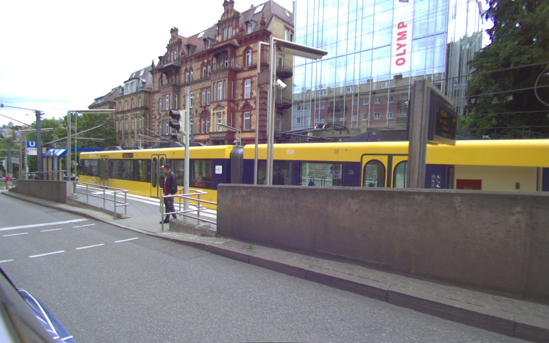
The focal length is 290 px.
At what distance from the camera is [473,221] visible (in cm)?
312

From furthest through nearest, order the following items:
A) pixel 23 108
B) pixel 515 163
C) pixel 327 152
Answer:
pixel 23 108 > pixel 327 152 > pixel 515 163

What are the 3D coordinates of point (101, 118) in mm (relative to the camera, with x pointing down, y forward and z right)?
(-9202, 52084, -30772)

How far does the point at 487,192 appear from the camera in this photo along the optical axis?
3009 mm

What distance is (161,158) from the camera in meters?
13.9

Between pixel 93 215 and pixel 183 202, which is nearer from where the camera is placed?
pixel 183 202

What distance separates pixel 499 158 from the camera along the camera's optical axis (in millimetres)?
5462

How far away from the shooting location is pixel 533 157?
203 inches

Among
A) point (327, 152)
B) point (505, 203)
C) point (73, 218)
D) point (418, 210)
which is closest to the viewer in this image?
point (505, 203)

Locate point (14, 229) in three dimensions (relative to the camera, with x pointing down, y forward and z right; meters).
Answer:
(1.63, 8.07, -7.24)

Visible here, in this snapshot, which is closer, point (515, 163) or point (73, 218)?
point (515, 163)

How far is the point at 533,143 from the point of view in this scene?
515cm

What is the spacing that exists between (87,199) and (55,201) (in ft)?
6.30

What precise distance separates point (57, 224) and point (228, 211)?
5477 millimetres

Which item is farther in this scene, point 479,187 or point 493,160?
point 493,160

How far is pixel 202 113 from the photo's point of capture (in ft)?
129

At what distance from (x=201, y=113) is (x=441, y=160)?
3669 centimetres

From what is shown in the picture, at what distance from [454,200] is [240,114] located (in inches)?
1271

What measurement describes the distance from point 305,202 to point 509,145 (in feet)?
13.5

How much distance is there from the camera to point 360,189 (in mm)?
3918

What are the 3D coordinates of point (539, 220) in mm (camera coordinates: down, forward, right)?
(475, 2763, 2612)

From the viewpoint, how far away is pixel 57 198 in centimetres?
1450

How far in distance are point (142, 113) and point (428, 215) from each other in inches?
2127
